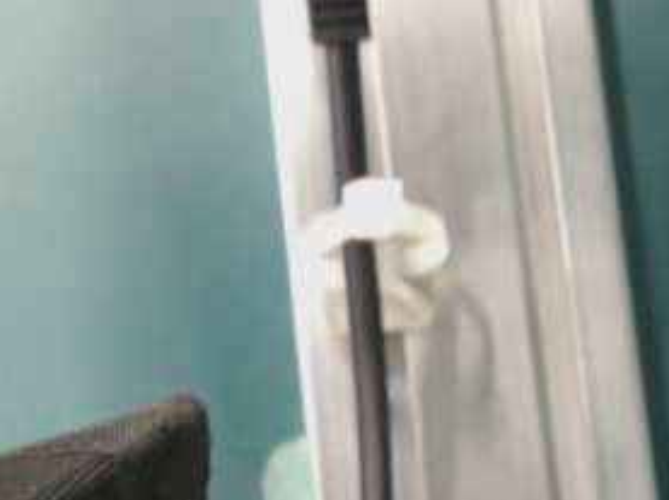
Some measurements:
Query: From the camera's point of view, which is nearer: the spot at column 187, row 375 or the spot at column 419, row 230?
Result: spot at column 419, row 230
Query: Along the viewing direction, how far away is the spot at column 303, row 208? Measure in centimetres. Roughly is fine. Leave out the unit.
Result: 29
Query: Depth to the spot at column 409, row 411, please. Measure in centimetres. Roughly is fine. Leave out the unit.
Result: 28
